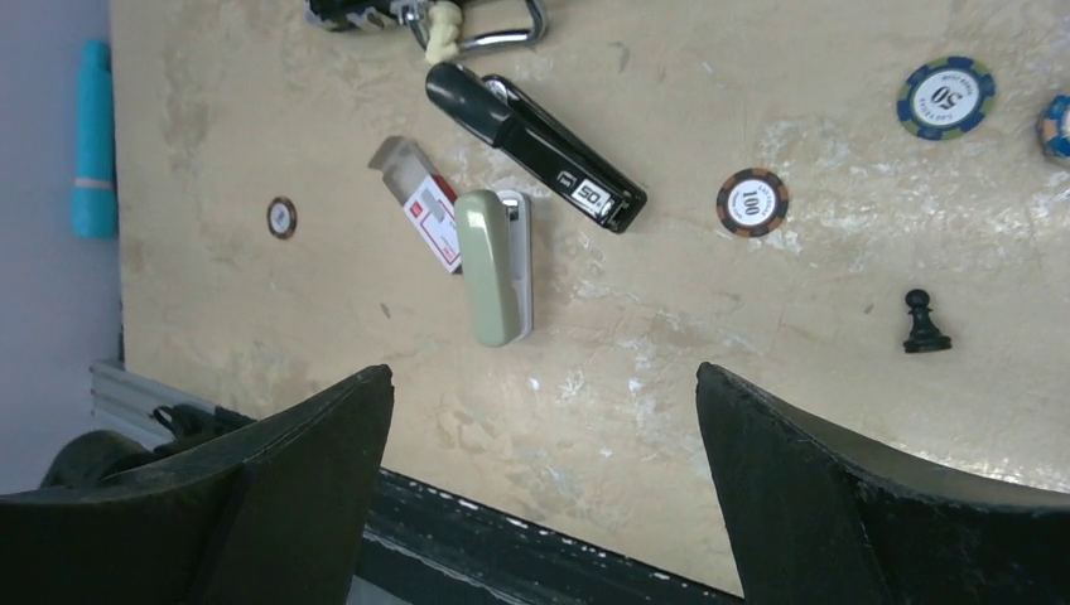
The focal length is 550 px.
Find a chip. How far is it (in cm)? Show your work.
Location: (949, 91)
Edge pixels: (928, 64), (963, 132)
Size in the image = √((963 - 928)² + (132 - 64)²) = 76 px
True size ≈ 3.9 cm
Depth = focal length · true size / size in the image = 550 · 3.9 / 76 = 28.2 cm
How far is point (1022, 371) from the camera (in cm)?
26.8
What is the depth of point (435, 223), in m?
0.410
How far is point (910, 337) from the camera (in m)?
0.280
